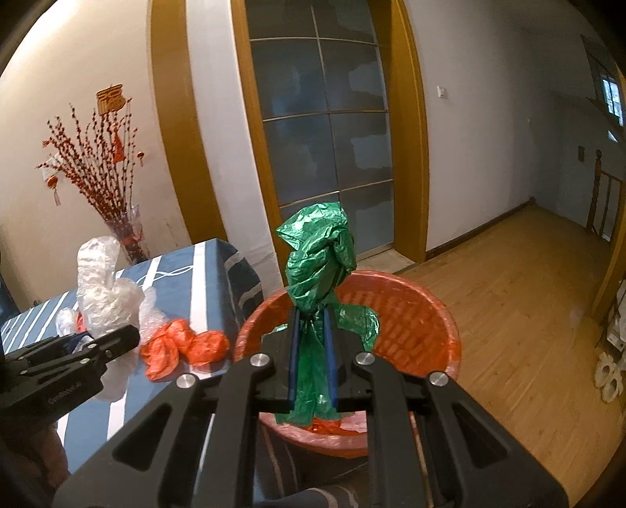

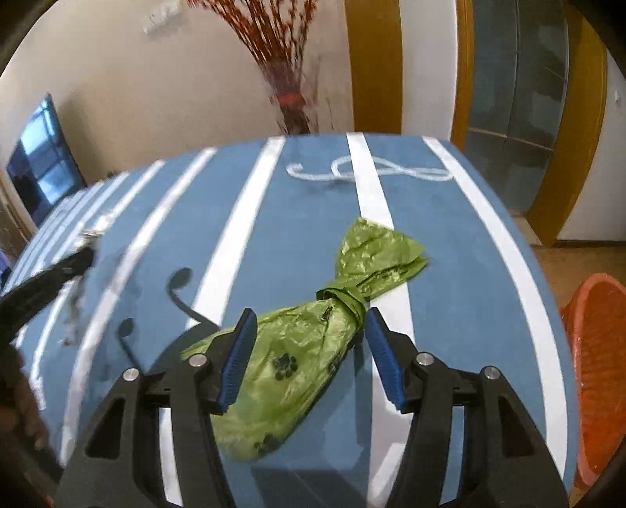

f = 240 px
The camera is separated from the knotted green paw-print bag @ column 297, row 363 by 11.5 centimeters.
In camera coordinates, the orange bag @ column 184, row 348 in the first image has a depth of 24.5 centimeters.
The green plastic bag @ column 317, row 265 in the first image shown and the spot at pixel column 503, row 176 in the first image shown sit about 270.6 centimeters from each other.
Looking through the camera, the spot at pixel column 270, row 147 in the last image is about 35.5 centimeters away.
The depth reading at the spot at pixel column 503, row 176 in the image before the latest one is 178.2 centimeters.
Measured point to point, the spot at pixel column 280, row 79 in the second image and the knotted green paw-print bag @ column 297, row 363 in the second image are 47.0 centimeters apart.
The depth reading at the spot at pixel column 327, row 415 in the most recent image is 11.3 centimeters.
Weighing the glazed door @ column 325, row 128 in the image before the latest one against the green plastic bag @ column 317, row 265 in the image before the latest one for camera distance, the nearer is the green plastic bag.
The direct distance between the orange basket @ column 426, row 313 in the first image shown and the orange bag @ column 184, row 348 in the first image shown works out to 32.4 centimeters.
